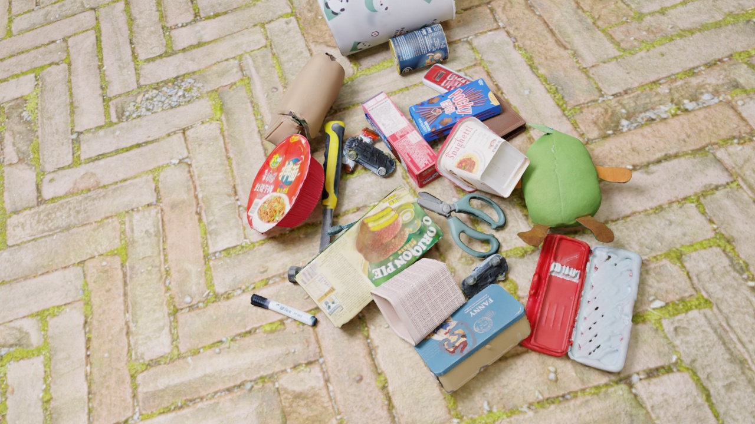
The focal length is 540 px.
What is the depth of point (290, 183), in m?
0.96
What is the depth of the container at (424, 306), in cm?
85.4
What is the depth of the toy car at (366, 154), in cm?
103.1
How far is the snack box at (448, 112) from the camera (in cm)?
104.1
